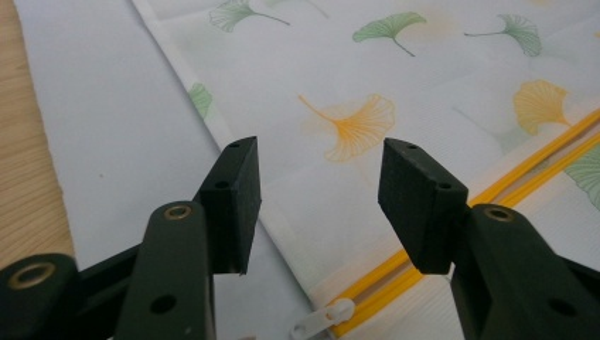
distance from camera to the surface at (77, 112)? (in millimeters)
About 180mm
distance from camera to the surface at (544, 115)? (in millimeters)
About 198mm
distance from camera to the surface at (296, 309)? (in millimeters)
About 128mm
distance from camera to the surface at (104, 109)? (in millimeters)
About 182mm
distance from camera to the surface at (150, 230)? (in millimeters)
About 68mm
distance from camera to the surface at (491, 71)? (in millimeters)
About 218mm
